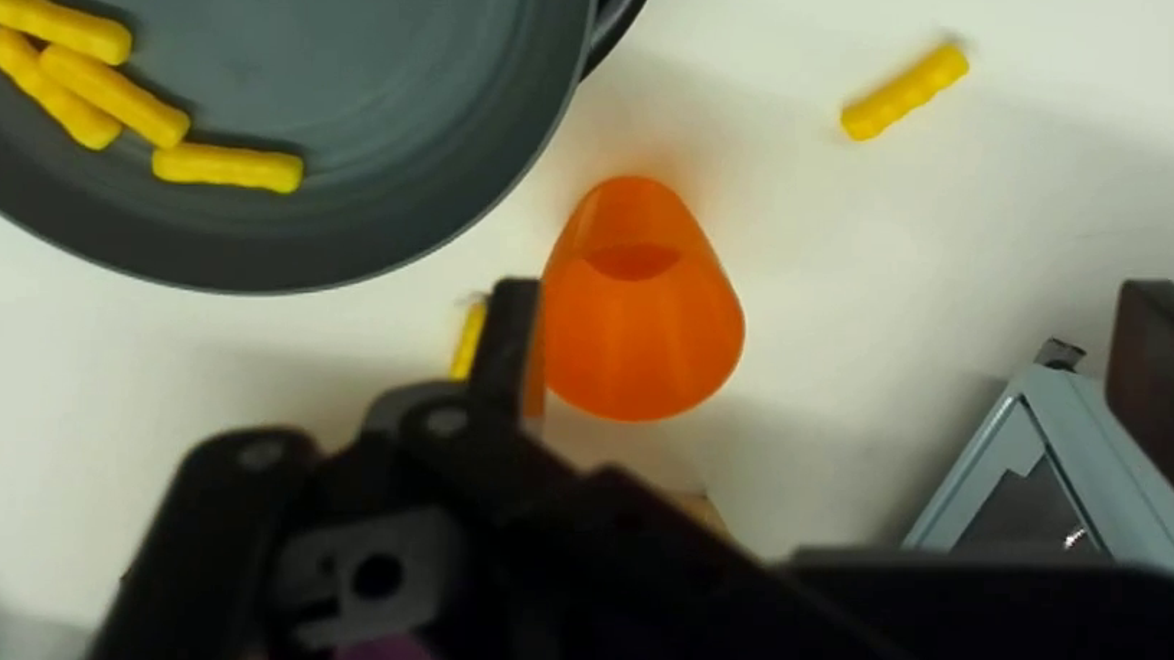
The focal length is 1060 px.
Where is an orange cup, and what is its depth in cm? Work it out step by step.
Pixel: (637, 310)
Edges: (642, 177), (642, 420)
Size in the image = 420 - 177 = 243 px
Actual size ≈ 9.5 cm
Depth = focal length × actual size / size in the image = 1060 × 9.5 / 243 = 41.4 cm
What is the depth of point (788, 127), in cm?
42.6
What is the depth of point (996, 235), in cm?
45.0
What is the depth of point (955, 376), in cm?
48.4
